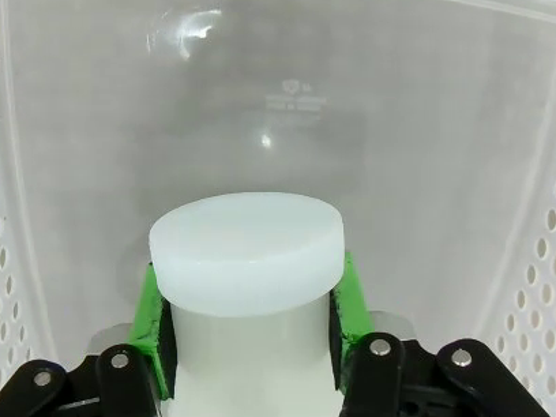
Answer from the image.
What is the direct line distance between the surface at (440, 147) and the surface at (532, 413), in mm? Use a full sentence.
The vector from the surface at (440, 147) to the surface at (532, 413) has a length of 95mm.
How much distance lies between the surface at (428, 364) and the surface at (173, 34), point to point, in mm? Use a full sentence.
Measured in 3D, the distance from the surface at (428, 364) to the surface at (173, 34) is 109mm.
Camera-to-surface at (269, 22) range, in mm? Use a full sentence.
Looking through the camera, the surface at (269, 22) is about 132mm away.
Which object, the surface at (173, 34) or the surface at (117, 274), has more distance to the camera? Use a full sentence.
Between the surface at (117, 274) and the surface at (173, 34), the one that lies farther from the camera is the surface at (117, 274).
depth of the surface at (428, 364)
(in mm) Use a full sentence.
The surface at (428, 364) appears at a camera distance of 105mm.
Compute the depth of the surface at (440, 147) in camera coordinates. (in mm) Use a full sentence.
The picture puts the surface at (440, 147) at a depth of 155mm.
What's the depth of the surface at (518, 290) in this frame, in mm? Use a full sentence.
The range from the camera to the surface at (518, 290) is 176mm.
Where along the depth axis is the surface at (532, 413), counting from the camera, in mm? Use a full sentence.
The distance from the camera to the surface at (532, 413) is 82mm.
